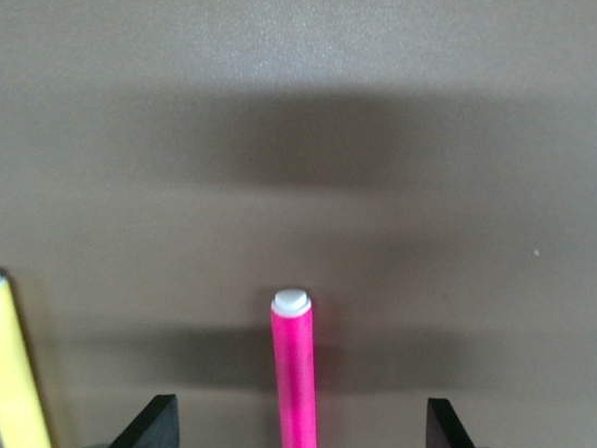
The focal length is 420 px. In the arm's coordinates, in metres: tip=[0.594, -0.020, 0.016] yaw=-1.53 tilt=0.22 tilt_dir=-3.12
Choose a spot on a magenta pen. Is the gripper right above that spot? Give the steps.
Magenta pen: pixel (294, 393)
Where the gripper would land: (307, 386)
Error right in the image ≈ -0.005 m
Error up in the image ≈ -0.004 m
Image right, in the arm's axes = (cos(yaw), sin(yaw)) = (cos(-1.53), sin(-1.53)) = (0.041, -0.999)
Image up, in the arm's axes = (-sin(yaw), cos(yaw)) = (0.999, 0.041)
Move = error right × image right + error up × image up = -0.005 × (0.041, -0.999) + (-0.004) × (0.999, 0.041) = (-0.004, 0.005) m
Goal = tip + move = (0.594, -0.020) + (-0.004, 0.005) = (0.590, -0.015) m
Distance to move = √((-0.004)² + 0.005²) = 0.006 m
Lined up (within 0.02 m)? 0.006 < 0.02, so yes
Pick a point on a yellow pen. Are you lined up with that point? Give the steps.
Yellow pen: pixel (11, 382)
Where the gripper would land: (307, 386)
Error right in the image ≈ -0.123 m
Error up in the image ≈ 0.003 m
Image right, in the arm's axes = (cos(yaw), sin(yaw)) = (cos(-1.53), sin(-1.53)) = (0.041, -0.999)
Image up, in the arm's axes = (-sin(yaw), cos(yaw)) = (0.999, 0.041)
Move = error right × image right + error up × image up = -0.123 × (0.041, -0.999) + 0.003 × (0.999, 0.041) = (-0.002, 0.123) m
Goal = tip + move = (0.594, -0.020) + (-0.002, 0.123) = (0.592, 0.103) m
Distance to move = √((-0.002)² + 0.123²) = 0.123 m
Lined up (within 0.02 m)? 0.123 ≥ 0.02, so no
